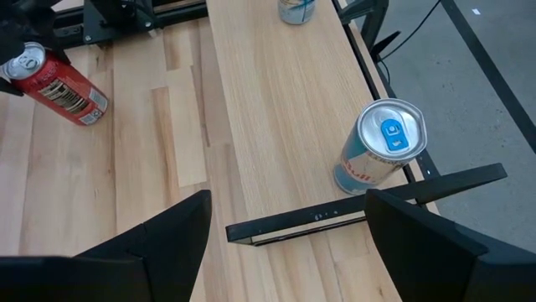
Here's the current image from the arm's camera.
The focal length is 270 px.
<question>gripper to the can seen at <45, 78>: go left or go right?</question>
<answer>Left, no doubt.</answer>
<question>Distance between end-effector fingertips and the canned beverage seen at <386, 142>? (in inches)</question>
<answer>About 4.9 inches.</answer>
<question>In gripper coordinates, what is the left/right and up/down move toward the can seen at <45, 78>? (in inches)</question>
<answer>It's 11.3 inches to the left and 1.0 inches up.</answer>
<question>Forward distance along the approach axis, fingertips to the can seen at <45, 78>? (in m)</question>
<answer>Looks like 0.250 metres.</answer>
